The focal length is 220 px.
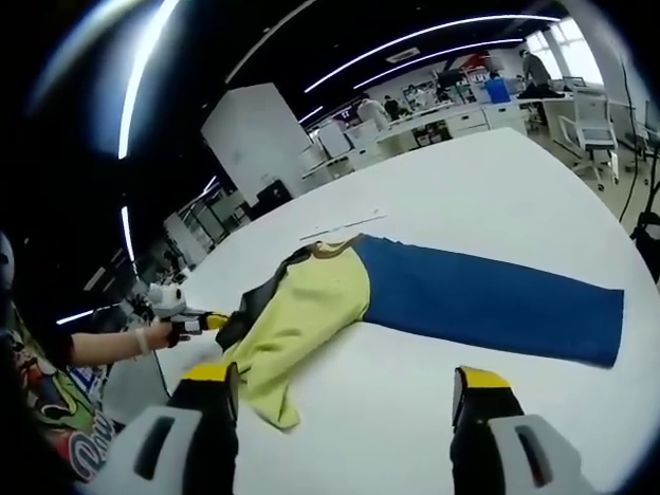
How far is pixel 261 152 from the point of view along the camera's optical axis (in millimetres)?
2709

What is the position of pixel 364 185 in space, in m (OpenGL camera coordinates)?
(0.124, 0.229, -0.793)

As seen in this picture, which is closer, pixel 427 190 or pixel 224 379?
pixel 224 379

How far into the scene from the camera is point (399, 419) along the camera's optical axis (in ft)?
0.46

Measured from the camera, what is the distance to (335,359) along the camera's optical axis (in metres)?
0.24

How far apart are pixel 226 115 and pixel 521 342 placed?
11.575 feet

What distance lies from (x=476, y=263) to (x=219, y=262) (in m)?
1.25

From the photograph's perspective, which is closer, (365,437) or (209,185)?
(365,437)

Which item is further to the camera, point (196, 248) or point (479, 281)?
point (196, 248)

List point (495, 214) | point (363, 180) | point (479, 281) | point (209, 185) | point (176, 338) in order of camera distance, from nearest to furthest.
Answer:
point (479, 281)
point (495, 214)
point (176, 338)
point (363, 180)
point (209, 185)

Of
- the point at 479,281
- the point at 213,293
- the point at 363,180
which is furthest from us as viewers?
the point at 363,180

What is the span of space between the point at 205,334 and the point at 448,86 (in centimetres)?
606.6

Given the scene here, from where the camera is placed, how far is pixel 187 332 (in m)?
0.37

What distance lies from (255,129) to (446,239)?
3092 mm

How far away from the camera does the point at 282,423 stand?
18.0 centimetres

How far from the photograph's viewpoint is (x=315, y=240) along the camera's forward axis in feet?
1.94

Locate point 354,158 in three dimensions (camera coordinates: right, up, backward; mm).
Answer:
(257, 966, -2256)

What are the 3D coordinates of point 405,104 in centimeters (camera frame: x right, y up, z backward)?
(186.0, 372.8, -462.9)

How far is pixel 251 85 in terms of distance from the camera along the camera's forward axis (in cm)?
261.2

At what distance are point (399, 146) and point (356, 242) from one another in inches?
106.47

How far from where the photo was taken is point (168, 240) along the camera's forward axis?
4.61m

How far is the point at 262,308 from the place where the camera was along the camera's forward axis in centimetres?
40.6

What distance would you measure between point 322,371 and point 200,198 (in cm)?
605.9
